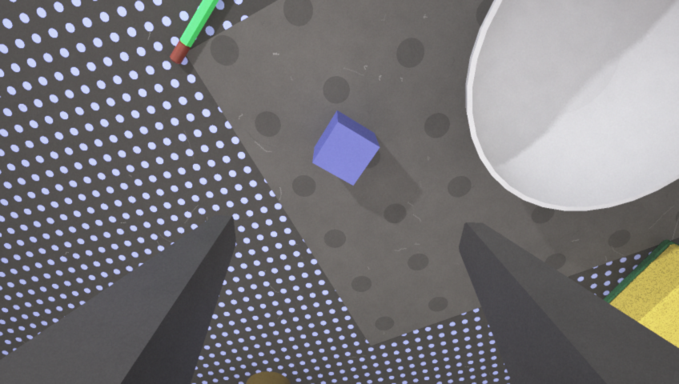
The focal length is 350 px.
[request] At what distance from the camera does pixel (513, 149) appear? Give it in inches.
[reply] ~9.8 inches
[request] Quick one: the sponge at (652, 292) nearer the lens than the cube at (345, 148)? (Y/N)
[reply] N
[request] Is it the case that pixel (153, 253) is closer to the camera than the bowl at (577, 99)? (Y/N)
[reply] N
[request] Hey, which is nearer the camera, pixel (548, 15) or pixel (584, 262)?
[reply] pixel (548, 15)
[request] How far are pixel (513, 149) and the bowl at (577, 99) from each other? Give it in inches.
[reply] ~2.3 inches
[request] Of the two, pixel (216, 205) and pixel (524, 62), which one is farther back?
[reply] pixel (216, 205)
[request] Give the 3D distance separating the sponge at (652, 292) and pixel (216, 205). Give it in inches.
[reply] ~14.8 inches
